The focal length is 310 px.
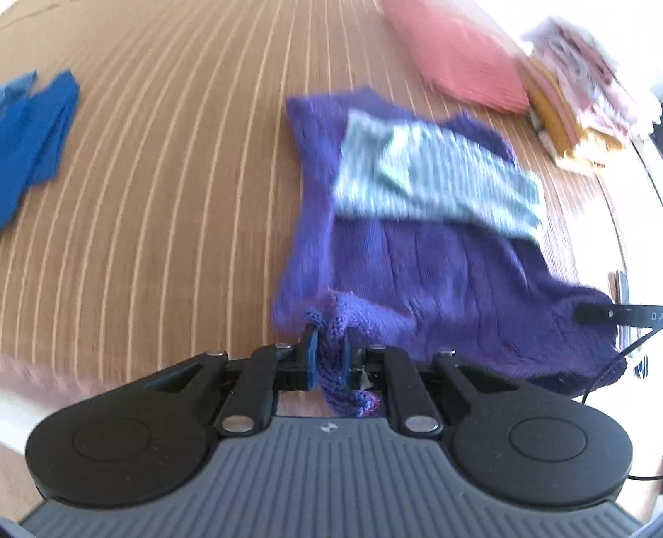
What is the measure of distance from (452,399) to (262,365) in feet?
0.18

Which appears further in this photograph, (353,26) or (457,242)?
(353,26)

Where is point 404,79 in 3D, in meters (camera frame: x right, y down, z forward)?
(0.085, -0.232, 0.316)

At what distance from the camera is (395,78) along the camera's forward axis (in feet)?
1.02

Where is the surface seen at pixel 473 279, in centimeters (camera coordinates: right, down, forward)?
(11.5, 0.7, 23.9)

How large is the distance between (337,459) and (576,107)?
1.738 ft

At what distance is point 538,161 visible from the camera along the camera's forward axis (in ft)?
1.15

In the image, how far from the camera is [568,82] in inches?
12.26

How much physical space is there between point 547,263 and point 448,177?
163 millimetres

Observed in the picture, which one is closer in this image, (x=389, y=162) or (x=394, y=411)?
(x=394, y=411)

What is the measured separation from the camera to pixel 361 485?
0.05 meters

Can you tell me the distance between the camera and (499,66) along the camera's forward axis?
0.34 metres

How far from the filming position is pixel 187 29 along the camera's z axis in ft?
0.89

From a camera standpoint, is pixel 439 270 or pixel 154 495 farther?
pixel 439 270

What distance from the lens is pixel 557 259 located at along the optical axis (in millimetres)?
295

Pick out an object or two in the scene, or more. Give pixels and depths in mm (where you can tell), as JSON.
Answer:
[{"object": "pale blue folded-over sleeve", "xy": [435, 182], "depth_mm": 239}, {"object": "purple knit sweater", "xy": [435, 265], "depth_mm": 231}, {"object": "blue garment", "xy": [32, 132]}, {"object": "bamboo mat", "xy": [165, 206]}]

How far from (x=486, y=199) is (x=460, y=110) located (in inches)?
6.12

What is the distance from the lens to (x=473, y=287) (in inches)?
9.32
